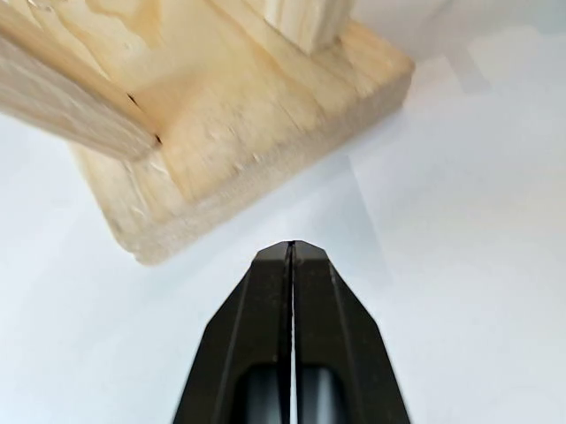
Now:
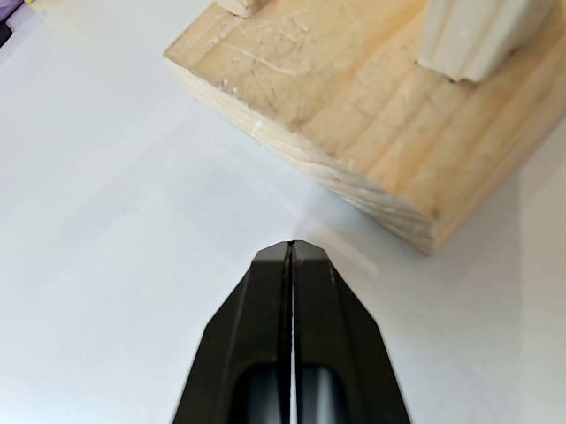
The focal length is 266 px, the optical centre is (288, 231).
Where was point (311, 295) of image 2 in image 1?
on the gripper
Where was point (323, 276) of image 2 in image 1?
on the gripper
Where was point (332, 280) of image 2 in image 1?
on the gripper
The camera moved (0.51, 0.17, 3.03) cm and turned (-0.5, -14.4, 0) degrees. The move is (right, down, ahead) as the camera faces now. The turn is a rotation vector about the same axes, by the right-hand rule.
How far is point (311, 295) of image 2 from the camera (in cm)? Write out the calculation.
Match in image 1: it moves with the camera, so can't triangulate
Depth ≈ 6.5 cm
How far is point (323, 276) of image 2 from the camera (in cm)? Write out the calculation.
Match in image 1: it moves with the camera, so can't triangulate
Depth ≈ 7.0 cm
